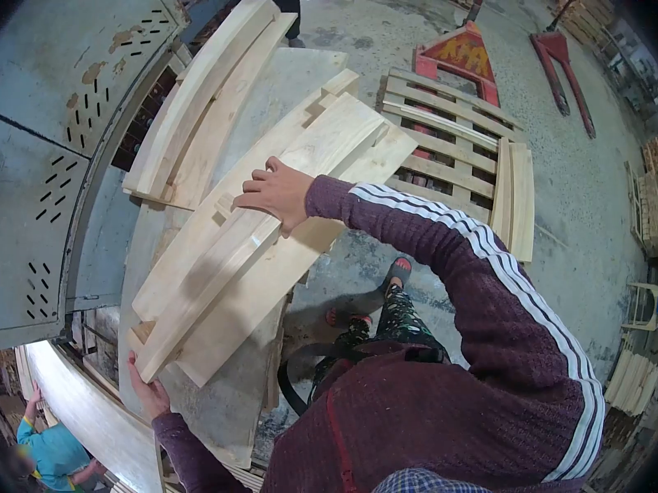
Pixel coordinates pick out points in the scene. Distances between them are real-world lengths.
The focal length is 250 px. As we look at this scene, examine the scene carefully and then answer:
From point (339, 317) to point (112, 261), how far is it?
106.9 cm

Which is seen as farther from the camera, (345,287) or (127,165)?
(345,287)

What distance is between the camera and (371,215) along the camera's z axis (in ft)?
1.058

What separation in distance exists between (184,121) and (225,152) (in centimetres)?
14.2

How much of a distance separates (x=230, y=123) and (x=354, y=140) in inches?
14.34

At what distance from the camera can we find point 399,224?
0.303 meters

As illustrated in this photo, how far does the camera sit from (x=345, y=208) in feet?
1.094

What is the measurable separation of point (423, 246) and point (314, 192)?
0.168 meters

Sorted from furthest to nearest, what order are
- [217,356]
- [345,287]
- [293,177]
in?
[345,287]
[217,356]
[293,177]

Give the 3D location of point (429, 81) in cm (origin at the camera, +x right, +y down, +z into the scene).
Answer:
(67.8, -110.2, 133.5)

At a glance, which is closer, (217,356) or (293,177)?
(293,177)

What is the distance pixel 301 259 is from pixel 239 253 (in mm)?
165

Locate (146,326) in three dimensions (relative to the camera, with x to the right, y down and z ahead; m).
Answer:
(-0.450, 0.197, 0.486)

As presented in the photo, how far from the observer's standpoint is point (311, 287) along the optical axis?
133.4 centimetres

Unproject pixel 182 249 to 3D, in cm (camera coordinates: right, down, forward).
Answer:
(-34.8, 0.8, 53.2)

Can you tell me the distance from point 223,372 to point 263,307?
21.4 centimetres

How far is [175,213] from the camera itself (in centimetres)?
55.9

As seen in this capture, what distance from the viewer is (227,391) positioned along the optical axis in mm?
515

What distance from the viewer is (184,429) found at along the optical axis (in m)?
0.322

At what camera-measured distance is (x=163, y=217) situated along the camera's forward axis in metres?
0.565

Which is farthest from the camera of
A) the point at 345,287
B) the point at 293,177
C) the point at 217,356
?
the point at 345,287

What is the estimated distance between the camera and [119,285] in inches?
27.16
